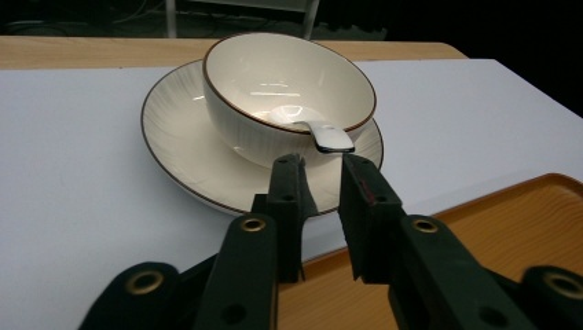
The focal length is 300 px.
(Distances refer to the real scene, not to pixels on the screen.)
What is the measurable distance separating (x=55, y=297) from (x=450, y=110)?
0.373 meters

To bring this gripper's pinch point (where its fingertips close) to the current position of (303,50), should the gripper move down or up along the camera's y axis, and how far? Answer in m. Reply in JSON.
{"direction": "up", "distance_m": 0.100}

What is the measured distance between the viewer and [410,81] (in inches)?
14.08

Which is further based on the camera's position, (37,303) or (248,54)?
(248,54)

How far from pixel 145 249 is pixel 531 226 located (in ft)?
0.954

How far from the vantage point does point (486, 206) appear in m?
0.247

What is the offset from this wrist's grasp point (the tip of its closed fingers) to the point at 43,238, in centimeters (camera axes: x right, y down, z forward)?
(-14.0, 3.1, 4.2)

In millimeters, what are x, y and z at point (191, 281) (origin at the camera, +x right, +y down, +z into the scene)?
(-21, 24, 62)

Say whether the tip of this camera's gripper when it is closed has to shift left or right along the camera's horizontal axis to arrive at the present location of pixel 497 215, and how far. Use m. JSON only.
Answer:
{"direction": "right", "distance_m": 0.159}

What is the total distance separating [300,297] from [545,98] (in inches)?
18.60

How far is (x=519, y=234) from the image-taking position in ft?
0.772

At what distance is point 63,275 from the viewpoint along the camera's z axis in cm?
14.7

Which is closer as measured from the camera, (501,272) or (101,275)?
(101,275)

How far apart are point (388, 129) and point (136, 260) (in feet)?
0.760

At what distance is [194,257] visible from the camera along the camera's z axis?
0.167 meters

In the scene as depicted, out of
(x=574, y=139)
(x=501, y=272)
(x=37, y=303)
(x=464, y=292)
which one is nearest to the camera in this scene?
(x=464, y=292)

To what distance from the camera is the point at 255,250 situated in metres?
0.062

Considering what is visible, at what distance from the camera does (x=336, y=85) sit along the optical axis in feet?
0.783

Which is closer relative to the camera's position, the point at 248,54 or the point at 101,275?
the point at 101,275

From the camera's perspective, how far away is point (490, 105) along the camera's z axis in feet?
1.207

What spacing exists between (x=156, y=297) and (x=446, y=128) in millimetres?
324

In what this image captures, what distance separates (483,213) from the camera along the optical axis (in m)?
0.241

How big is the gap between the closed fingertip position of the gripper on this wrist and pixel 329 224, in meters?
0.097

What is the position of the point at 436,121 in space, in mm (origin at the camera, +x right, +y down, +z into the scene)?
(153, -46, 314)

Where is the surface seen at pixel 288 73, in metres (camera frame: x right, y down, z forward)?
(-0.003, -0.075, 0.243)

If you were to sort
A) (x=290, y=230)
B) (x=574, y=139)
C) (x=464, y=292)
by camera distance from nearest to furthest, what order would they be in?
(x=464, y=292), (x=290, y=230), (x=574, y=139)

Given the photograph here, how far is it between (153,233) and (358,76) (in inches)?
7.04
